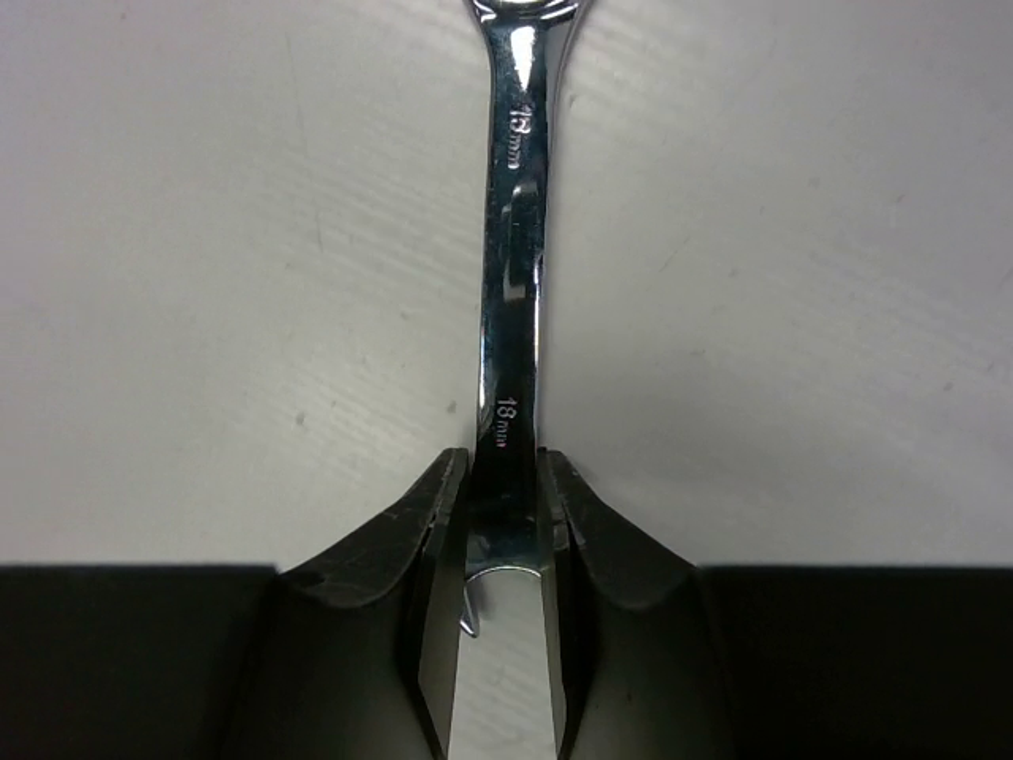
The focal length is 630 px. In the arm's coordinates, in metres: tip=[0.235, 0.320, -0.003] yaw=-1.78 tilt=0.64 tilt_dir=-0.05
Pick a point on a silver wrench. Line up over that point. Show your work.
Silver wrench: at (512, 317)
Where the gripper would land: (501, 464)
Offset right in the picture ≈ 0.003 m
Offset up in the picture ≈ 0.037 m
Picture right, in the arm's axes = (cos(yaw), sin(yaw)) = (cos(-1.78), sin(-1.78)) = (-0.208, -0.978)
Picture up, in the arm's axes = (-sin(yaw), cos(yaw)) = (0.978, -0.208)
Move = offset right · picture right + offset up · picture up = 0.003 · (-0.208, -0.978) + 0.037 · (0.978, -0.208) = (0.036, -0.011) m
Target = tip + move = (0.235, 0.320) + (0.036, -0.011) = (0.271, 0.309) m
Distance to move = √(0.036² + (-0.011)²) = 0.038 m
Already lined up (within 0.02 m)? 0.038 ≥ 0.02, so no
